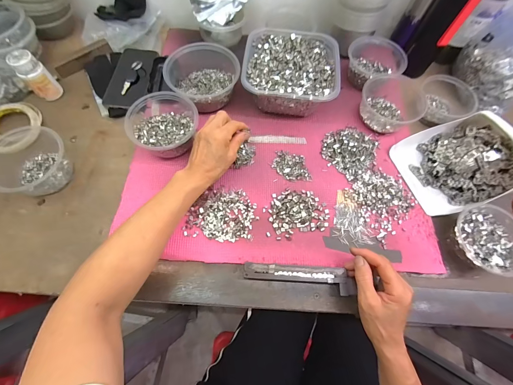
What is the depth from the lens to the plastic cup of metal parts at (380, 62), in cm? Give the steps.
Edge pixels: (348, 62), (407, 62)
Real span across the view ≈ 12.2 cm
Span in pixels = 407 − 348 = 59 px
Focal length ≈ 240 px
Distance = focal length × real span ÷ span in pixels = 240 × 12.2 ÷ 59 = 49.6 cm
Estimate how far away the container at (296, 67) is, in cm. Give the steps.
Edge pixels: (241, 72), (340, 72)
Real span across the view ≈ 19.6 cm
Span in pixels = 340 − 241 = 99 px
Distance = focal length × real span ÷ span in pixels = 240 × 19.6 ÷ 99 = 47.5 cm
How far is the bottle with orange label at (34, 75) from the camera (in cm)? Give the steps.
Edge pixels: (13, 51), (56, 99)
Real span across the view ≈ 12.4 cm
Span in pixels = √((56 − 13)² + (99 − 51)²) = 64 px
Distance = focal length × real span ÷ span in pixels = 240 × 12.4 ÷ 64 = 46.5 cm
